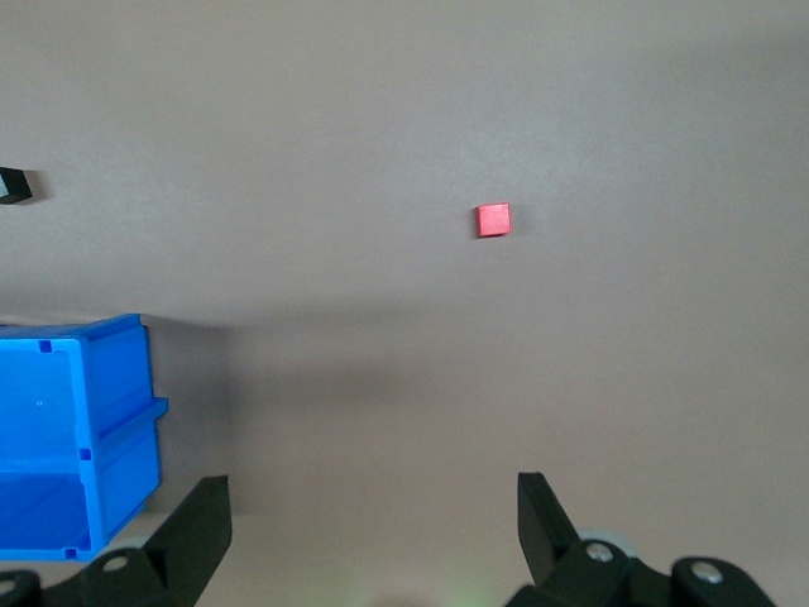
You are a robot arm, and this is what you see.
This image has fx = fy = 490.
* **width across the red cube @ x=493, y=221:** 1.6 inches
* **lens-to-red cube @ x=493, y=221 distance:** 22.2 inches
